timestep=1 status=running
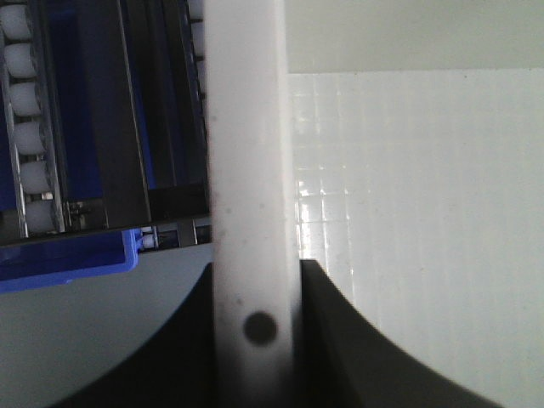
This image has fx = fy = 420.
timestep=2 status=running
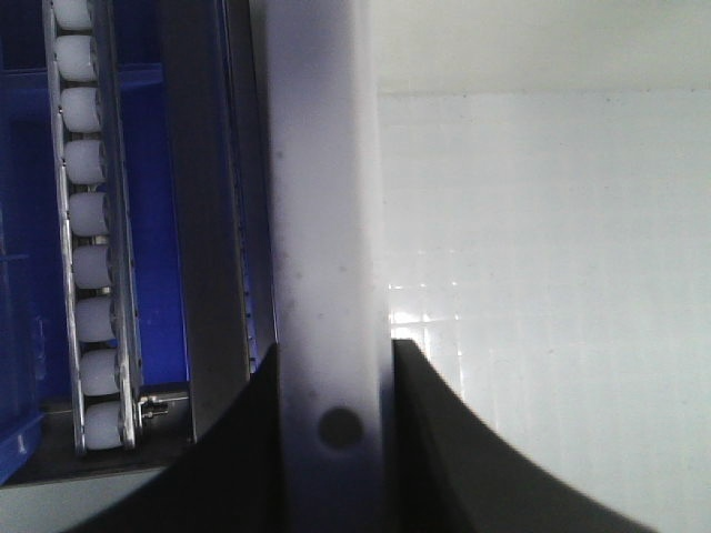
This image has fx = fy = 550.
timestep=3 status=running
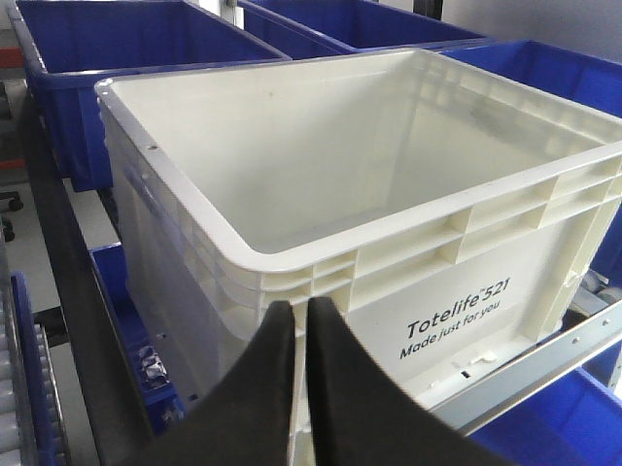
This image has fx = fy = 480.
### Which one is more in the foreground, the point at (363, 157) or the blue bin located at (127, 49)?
The point at (363, 157)

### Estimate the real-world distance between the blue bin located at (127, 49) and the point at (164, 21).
91 millimeters

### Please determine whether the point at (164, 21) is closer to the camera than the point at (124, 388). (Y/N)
N

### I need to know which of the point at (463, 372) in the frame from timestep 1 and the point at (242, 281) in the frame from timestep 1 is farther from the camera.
The point at (463, 372) in the frame from timestep 1

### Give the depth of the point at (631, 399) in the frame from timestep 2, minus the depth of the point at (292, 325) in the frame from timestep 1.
217 millimeters

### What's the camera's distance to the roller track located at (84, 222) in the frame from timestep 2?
364 millimeters

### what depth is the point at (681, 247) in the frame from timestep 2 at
312 millimeters

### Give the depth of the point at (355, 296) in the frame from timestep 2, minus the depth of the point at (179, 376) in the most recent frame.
-285 millimeters

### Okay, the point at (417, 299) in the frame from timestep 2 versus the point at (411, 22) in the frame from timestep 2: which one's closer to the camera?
The point at (411, 22) in the frame from timestep 2

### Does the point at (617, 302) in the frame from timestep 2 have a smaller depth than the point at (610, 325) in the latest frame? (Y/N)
Y

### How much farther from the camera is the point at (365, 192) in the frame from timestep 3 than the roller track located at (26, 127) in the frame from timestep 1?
257 millimeters

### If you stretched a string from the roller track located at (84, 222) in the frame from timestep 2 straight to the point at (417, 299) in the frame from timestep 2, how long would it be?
225 millimeters

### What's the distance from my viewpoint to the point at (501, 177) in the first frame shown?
318 millimeters

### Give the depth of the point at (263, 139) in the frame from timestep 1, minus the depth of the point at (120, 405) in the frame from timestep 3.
-292 millimeters

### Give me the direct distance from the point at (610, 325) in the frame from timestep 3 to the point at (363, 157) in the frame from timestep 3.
327 millimeters

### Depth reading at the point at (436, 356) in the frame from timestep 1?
299 millimeters

